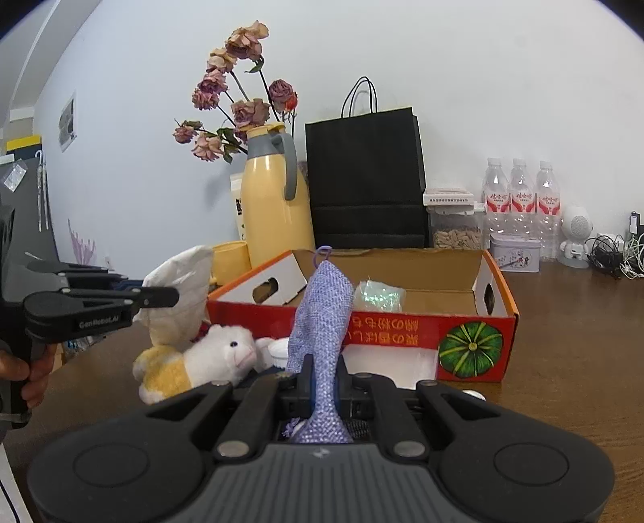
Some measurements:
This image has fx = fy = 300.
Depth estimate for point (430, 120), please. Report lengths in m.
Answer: ~0.571 m
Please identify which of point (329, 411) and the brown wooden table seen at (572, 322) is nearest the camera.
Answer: point (329, 411)
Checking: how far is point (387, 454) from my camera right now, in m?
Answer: ~0.054 m
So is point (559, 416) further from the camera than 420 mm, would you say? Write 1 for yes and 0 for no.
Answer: 0
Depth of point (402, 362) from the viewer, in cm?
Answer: ~22.9 cm
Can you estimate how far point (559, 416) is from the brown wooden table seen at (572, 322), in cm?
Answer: ~19.2 cm
